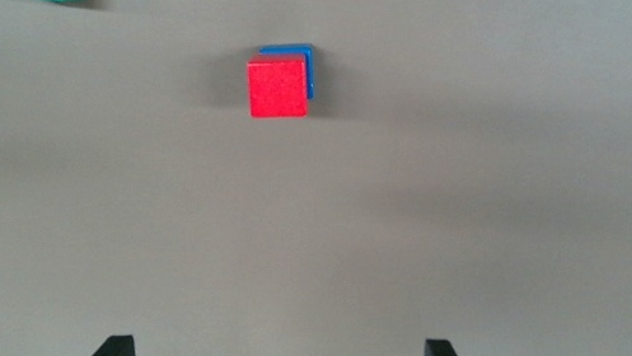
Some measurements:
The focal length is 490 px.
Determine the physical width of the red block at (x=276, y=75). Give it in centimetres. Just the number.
4.9
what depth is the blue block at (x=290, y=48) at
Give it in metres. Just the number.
0.475
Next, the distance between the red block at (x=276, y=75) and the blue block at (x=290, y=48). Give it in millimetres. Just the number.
69
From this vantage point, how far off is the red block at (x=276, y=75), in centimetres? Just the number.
41.8
